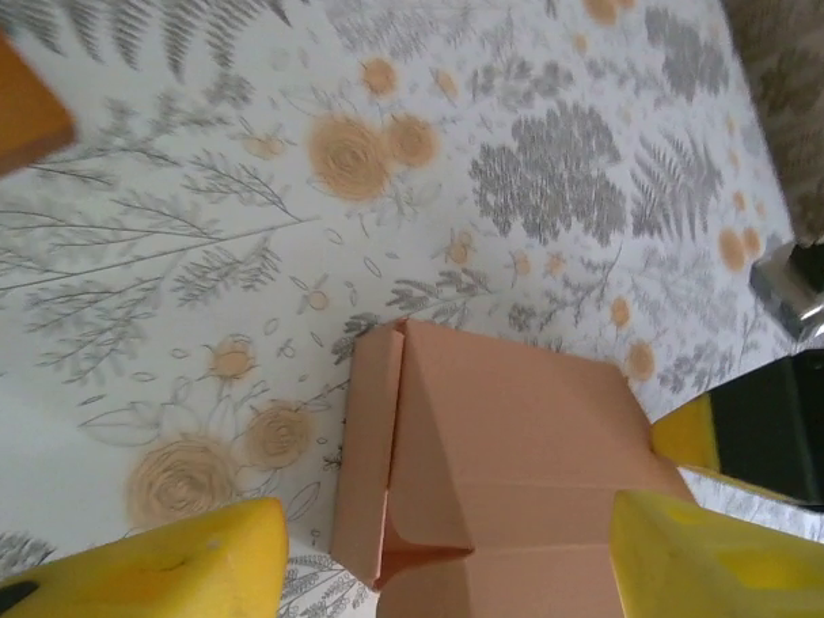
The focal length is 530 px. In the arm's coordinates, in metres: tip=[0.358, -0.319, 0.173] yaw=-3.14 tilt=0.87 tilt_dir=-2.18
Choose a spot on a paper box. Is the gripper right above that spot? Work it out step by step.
Paper box: at (493, 448)
Spot straight below the gripper: (239, 480)
Offset right in the image ≈ 0.074 m
Offset up in the image ≈ 0.012 m
Image right, in the arm's axes = (cos(yaw), sin(yaw)) = (cos(-3.14), sin(-3.14)) = (-1.000, -0.002)
Image up, in the arm's axes = (-sin(yaw), cos(yaw)) = (0.002, -1.000)
Move = offset right × image right + offset up × image up = 0.074 × (-1.000, -0.002) + 0.012 × (0.002, -1.000) = (-0.074, -0.012) m
Goal = tip + move = (0.358, -0.319) + (-0.074, -0.012) = (0.284, -0.331) m
Length of the move = √((-0.074)² + (-0.012)²) = 0.075 m
Lined up (within 0.02 m)? 0.075 ≥ 0.02, so no
